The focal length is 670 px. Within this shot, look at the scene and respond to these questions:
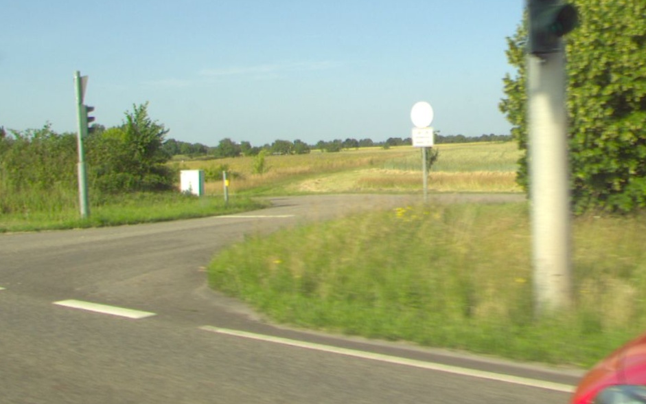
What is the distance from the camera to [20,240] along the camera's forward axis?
15793 mm

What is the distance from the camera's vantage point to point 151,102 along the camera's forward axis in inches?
1056

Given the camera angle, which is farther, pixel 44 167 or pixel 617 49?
pixel 44 167

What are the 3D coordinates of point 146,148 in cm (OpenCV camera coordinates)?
(-682, -205, 2767)

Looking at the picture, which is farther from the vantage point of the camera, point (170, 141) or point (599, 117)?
point (170, 141)

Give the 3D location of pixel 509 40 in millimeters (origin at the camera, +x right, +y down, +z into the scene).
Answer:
(3863, -3220, 13478)

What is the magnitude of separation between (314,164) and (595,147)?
6732cm

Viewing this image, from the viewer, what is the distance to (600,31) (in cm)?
1323

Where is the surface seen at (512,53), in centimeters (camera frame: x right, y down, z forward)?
(406, -303, 1387)

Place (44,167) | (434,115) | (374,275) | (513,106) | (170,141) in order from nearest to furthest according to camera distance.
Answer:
(374,275) → (513,106) → (434,115) → (44,167) → (170,141)

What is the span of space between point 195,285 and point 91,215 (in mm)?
11662

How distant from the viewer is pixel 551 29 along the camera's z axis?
5476 mm

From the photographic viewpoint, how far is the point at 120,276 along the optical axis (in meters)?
10.3

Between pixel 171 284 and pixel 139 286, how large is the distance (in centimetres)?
41

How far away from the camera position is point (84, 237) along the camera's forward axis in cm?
1598

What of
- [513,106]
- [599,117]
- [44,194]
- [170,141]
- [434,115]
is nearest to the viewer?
[599,117]

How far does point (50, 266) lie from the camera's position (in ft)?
37.6

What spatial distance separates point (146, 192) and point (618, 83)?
59.8 ft

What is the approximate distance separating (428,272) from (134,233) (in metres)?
10.8

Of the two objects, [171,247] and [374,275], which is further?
[171,247]

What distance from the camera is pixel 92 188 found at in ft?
79.6

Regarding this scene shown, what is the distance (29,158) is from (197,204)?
6291 mm

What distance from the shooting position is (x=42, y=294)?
895 cm
